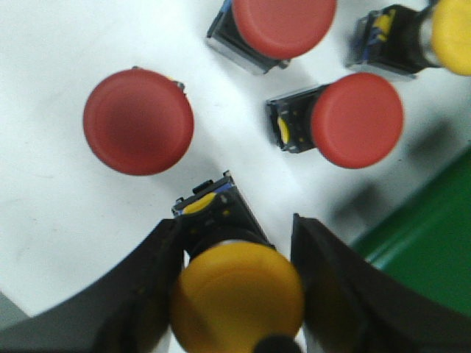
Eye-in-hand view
In camera-relative terms, what left/right, up/down and forward/back movement carries the red cap @ 137,114 to the position of the red button @ 282,29? I need it in centimetres. No need to be exact. Use signs: + is left and down and forward. Return JSON.

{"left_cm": -5, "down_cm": -3, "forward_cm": 0}

Is the red cap @ 137,114 wider than 2cm in width? Return JSON.

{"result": true}

left or right: which way does the red cap @ 137,114 go to reach the yellow button @ 238,296? Return JSON.

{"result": "right"}

On the screen, to get to the red cap @ 137,114, which vertical direction does the yellow button @ 238,296 need to take? Return JSON.

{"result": "up"}

